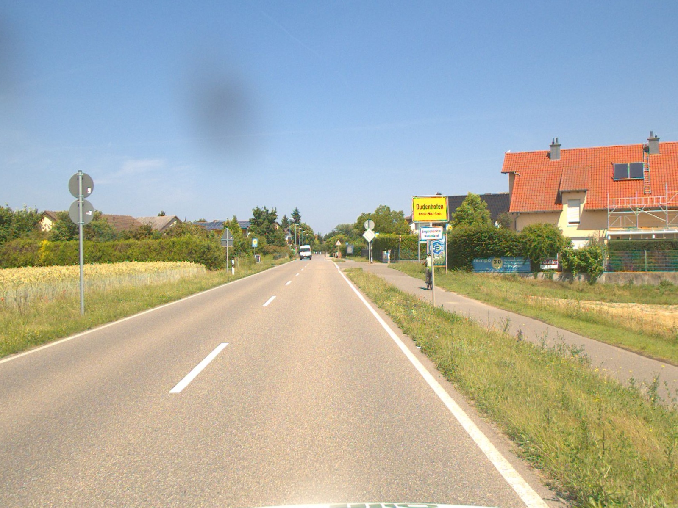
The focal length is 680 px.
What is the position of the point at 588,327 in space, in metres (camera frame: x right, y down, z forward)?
(6.27, 1.75, 17.14)

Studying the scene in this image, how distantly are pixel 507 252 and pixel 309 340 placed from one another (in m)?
36.1

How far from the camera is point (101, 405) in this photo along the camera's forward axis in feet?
23.0

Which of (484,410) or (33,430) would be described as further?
(484,410)

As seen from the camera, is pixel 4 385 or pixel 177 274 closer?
pixel 4 385

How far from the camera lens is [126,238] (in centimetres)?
6299

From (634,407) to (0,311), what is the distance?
14.4m

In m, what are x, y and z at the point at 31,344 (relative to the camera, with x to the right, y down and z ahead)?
(-5.35, 1.50, 12.00)

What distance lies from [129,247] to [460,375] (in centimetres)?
5381

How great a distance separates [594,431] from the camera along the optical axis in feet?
16.8

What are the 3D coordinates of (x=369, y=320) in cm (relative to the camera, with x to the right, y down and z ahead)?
(69, 145, 1560)

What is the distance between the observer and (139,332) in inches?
552

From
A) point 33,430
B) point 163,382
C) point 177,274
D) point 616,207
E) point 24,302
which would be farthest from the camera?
point 616,207

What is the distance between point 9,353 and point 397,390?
22.2 feet

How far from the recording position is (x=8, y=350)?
11050 mm

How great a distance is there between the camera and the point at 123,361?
9.91 m

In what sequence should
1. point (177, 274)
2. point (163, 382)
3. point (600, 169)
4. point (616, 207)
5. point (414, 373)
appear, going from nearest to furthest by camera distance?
point (163, 382), point (414, 373), point (177, 274), point (616, 207), point (600, 169)

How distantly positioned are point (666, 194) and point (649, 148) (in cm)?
731

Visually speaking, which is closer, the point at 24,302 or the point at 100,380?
the point at 100,380

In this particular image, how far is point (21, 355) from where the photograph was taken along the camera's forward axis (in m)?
11.1

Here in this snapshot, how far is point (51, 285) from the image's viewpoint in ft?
65.1

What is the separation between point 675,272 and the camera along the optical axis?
42.4 m

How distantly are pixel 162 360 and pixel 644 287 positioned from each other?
38.9 m
